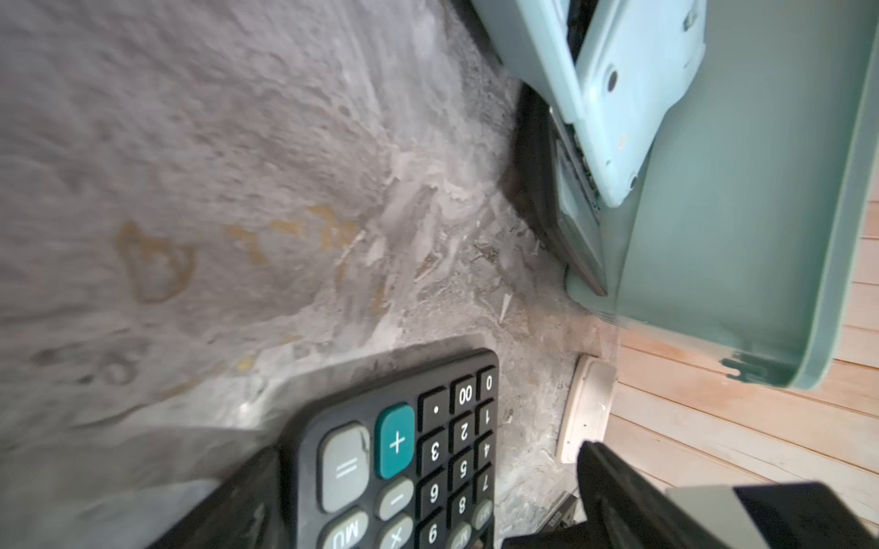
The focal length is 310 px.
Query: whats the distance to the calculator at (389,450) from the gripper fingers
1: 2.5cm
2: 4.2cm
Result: 1
